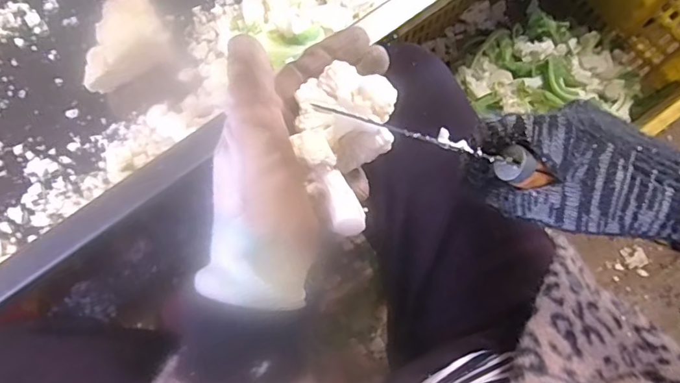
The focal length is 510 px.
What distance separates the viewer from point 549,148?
0.270 metres

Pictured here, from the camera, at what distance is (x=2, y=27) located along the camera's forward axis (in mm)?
480

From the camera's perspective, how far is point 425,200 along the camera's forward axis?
40.3cm

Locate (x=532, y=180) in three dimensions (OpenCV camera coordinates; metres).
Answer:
(0.107, -0.006, 0.282)

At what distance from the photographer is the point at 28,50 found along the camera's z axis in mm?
476

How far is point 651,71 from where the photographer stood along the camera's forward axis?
2.748 ft

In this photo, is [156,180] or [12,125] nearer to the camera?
[156,180]

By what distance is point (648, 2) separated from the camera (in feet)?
2.516

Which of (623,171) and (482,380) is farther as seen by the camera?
(482,380)

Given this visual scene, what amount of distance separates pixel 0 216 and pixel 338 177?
0.339 metres

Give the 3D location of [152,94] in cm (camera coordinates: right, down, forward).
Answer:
(-17.0, -8.8, 45.9)

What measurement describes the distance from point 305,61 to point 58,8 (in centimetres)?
34.5

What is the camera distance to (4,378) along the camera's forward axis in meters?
0.347

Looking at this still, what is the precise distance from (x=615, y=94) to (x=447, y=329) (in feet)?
1.863

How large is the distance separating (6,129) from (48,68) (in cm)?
6.7

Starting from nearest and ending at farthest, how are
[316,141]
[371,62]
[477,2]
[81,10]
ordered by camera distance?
[316,141]
[371,62]
[81,10]
[477,2]

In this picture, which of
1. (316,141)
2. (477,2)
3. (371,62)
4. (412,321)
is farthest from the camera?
(477,2)

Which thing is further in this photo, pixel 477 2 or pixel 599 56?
pixel 477 2

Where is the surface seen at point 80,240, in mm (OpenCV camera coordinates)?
(-194, 37, 379)

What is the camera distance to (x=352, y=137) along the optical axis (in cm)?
27.1

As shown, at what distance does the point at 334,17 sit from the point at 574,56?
1.772 feet

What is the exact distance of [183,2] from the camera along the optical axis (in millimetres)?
483

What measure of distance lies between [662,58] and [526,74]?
8.56 inches
